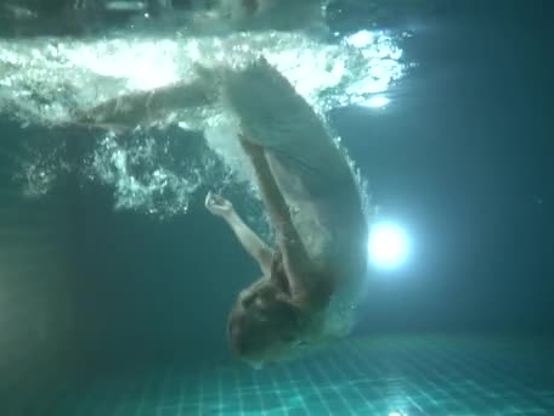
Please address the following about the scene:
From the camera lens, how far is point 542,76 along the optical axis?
15.7 m

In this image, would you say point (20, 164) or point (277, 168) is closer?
point (277, 168)

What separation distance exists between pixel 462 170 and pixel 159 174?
12209 millimetres

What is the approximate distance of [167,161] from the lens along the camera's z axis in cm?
2041

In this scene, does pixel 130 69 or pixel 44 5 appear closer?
pixel 44 5

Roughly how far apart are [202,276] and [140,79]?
32.6 feet

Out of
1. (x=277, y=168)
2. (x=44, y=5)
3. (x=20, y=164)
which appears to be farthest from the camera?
(x=20, y=164)

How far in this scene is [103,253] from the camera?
60.1ft

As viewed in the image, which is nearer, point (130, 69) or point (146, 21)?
point (146, 21)

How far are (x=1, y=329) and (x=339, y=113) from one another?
11583 mm

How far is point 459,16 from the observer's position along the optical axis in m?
9.72

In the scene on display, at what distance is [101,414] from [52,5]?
7.19 metres

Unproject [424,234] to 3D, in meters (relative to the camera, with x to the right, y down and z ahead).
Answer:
(5.62, 1.00, 20.42)

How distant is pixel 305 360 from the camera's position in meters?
13.8

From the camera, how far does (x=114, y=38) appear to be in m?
8.42

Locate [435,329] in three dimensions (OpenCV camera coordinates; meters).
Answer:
(5.45, 4.17, 18.46)

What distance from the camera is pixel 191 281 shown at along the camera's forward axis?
18.9 m

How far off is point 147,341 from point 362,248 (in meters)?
14.3

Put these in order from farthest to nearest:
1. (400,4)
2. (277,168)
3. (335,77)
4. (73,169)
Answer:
(73,169) > (335,77) > (400,4) > (277,168)

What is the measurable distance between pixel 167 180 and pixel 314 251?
56.8 feet

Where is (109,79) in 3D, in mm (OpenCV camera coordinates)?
(-3421, -2624, 10635)

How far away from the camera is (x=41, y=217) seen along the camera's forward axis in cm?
1647

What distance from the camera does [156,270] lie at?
1872 centimetres
